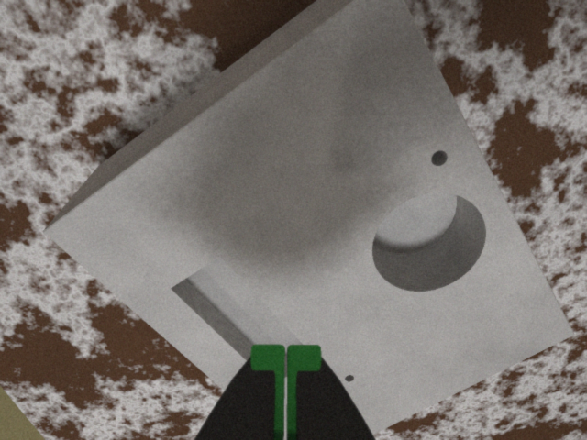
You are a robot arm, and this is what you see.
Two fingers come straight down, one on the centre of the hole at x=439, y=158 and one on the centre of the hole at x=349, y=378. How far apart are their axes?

0.115 meters

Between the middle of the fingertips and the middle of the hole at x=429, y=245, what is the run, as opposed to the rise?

0.062 meters

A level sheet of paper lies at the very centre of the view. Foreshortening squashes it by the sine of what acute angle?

62°

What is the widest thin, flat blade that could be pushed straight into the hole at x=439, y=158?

0.006 meters

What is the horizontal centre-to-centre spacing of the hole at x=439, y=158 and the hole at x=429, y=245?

0.038 meters

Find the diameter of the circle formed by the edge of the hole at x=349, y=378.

0.004 meters

